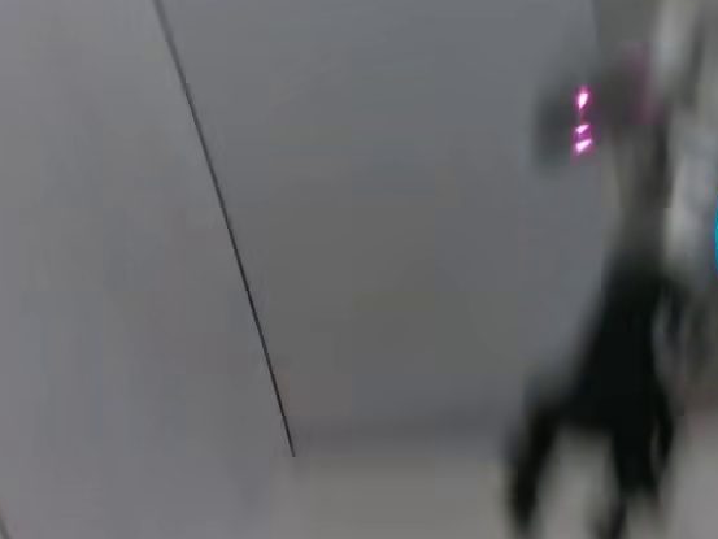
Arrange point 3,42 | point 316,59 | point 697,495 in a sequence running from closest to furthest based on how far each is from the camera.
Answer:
point 3,42, point 697,495, point 316,59

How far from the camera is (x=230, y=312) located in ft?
2.621

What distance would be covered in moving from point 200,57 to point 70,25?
0.519ft

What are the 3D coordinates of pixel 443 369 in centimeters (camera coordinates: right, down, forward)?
(9.2, 11.0, 86.6)

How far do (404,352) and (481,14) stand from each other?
35.6 centimetres

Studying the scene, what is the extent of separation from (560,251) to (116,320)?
1.441ft

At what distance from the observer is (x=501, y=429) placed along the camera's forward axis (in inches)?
31.30

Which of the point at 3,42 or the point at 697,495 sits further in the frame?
the point at 697,495

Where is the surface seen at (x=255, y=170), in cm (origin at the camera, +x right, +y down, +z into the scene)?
(-10.5, -10.0, 79.7)

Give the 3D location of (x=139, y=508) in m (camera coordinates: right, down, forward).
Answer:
(-0.172, 0.188, 0.620)

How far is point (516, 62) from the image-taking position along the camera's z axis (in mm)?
733

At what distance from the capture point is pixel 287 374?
2.886 ft

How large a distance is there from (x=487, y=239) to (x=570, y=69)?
18.0cm

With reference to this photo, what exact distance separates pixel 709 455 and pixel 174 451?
45.4cm

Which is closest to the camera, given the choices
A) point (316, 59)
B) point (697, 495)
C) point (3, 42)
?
point (3, 42)

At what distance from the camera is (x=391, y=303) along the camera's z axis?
843 millimetres

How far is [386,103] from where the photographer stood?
2.487ft

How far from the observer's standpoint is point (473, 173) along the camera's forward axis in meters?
0.779

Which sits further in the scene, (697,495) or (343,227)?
(343,227)

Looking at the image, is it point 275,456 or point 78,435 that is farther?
point 275,456

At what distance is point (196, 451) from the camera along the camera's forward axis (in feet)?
2.327

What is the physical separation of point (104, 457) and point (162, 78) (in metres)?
0.347

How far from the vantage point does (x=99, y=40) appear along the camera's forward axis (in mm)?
646
